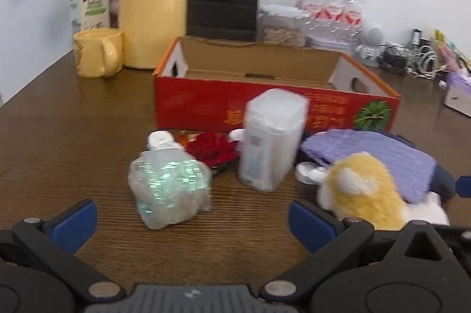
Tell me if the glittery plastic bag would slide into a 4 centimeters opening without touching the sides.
No.
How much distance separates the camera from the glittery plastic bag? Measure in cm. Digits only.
22
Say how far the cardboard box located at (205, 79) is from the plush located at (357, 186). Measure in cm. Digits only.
19
